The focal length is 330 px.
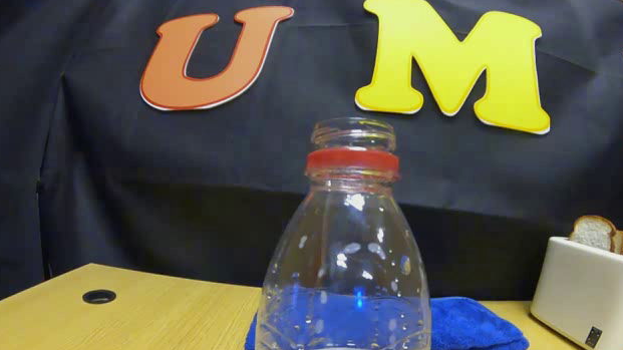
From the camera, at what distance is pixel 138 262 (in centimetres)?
50.5

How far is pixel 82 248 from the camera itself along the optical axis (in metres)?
0.513

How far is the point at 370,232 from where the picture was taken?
0.292ft

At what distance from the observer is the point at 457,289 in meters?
0.429

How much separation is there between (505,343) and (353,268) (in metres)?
0.311

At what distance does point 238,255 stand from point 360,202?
425 mm

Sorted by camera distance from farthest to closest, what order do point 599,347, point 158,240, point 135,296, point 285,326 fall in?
point 158,240
point 135,296
point 599,347
point 285,326

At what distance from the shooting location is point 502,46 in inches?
17.56

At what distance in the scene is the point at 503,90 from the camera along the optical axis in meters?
0.437

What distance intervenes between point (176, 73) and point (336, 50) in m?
0.282

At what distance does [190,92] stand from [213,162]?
0.157 m

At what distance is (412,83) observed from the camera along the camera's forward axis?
1.519ft

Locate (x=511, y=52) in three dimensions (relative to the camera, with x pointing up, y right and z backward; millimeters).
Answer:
(265, 325, -443)

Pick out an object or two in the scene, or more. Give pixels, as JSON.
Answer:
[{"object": "clear water bottle", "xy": [343, 280]}]

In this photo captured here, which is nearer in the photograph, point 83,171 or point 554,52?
point 554,52

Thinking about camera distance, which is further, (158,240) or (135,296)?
(158,240)

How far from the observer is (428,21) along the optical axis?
1.544 ft

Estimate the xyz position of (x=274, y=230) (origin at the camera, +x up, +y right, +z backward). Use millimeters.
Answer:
(-91, -56, -467)
